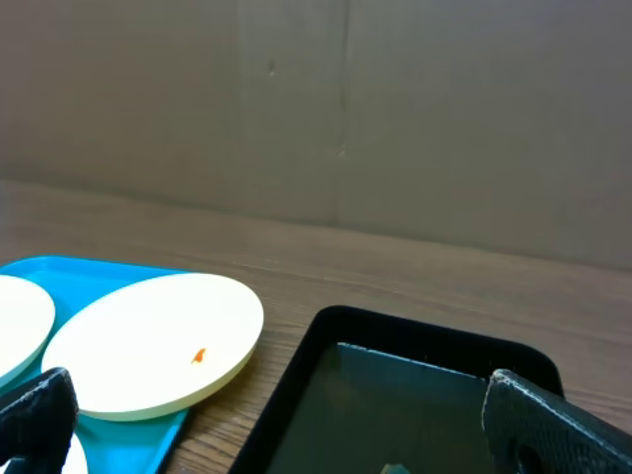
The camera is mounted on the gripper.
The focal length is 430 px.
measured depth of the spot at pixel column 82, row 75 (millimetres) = 678
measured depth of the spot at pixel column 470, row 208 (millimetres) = 591
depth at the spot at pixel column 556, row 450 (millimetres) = 75
